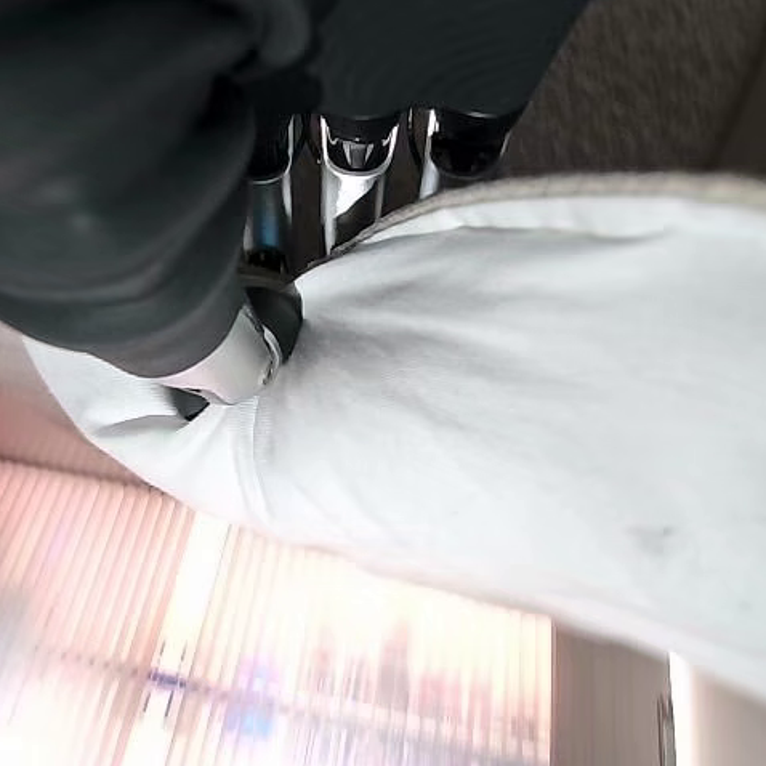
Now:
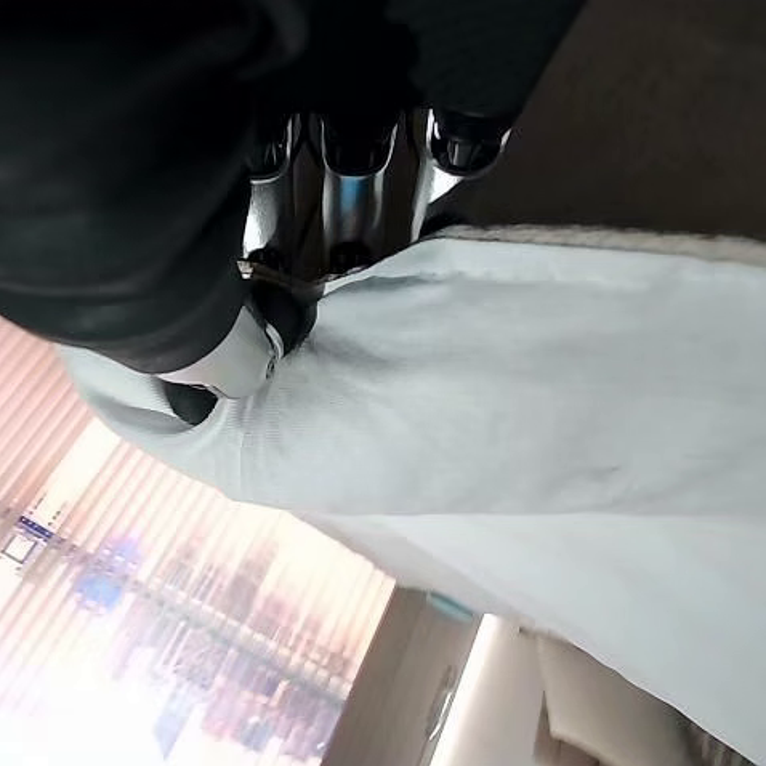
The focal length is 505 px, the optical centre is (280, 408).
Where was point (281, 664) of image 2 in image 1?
[463, 745]
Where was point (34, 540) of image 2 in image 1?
[170, 690]
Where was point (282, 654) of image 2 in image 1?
[461, 734]
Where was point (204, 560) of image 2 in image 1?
[343, 657]
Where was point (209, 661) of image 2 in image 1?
[387, 763]
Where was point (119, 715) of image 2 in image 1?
out of view
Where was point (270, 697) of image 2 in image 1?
out of view
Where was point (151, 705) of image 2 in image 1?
out of view
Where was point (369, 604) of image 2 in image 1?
[532, 649]
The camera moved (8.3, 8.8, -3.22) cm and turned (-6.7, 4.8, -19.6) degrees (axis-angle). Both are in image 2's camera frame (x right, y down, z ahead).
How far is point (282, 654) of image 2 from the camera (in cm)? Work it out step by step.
Same point in image 1: (461, 734)
Lens distortion: small
With the camera's turn undone = (461, 734) rotated by (6.7, -4.8, 19.6) degrees = (306, 683)
Disparity in y = 683 - 654 = 29 px
Pixels from centre = 683 - 408 = 275 px
Depth = (focal length × move down - pixels from centre × move ahead) / disparity = (505 × 8.8 - 275 × (-3.22)) / 29 = (4444 - (-885.5)) / 29 = 5329.5 / 29 = 183.8 cm
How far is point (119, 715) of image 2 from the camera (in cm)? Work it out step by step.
Same point in image 1: out of view, so can't triangulate
Depth ≈ 169.6 cm
